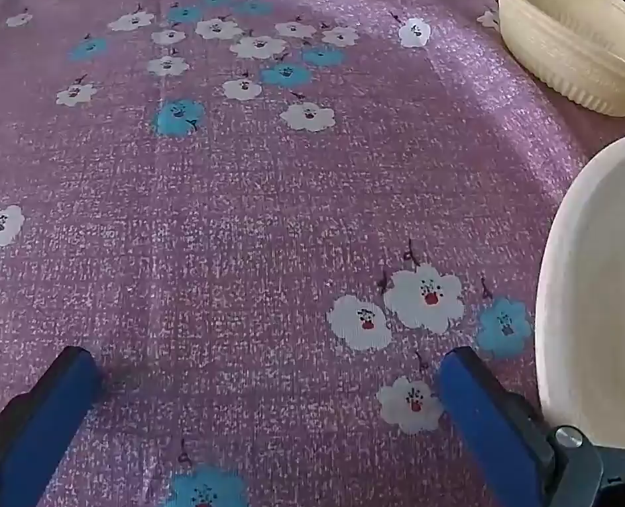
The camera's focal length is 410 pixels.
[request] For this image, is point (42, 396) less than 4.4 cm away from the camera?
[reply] no
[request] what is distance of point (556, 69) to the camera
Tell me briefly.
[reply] About 16.5 cm.
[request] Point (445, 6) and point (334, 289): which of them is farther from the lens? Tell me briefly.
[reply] Point (445, 6) is the farther one.
